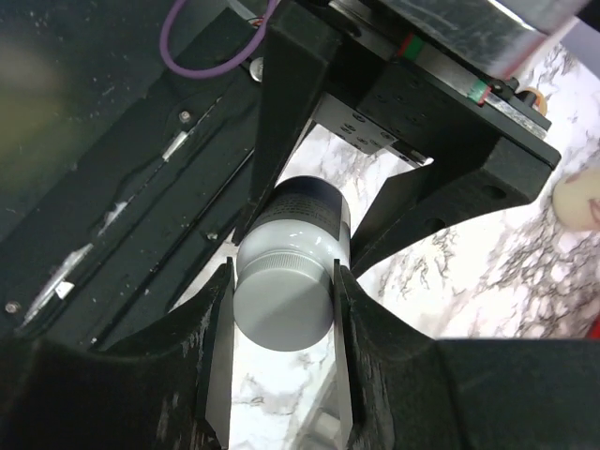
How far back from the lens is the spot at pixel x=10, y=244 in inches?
13.2 inches
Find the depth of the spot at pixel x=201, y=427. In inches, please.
3.3 inches
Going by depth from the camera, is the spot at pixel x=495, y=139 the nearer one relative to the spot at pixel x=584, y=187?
yes
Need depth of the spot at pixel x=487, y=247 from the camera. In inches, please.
17.7 inches
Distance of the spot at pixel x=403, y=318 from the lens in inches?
16.2 inches
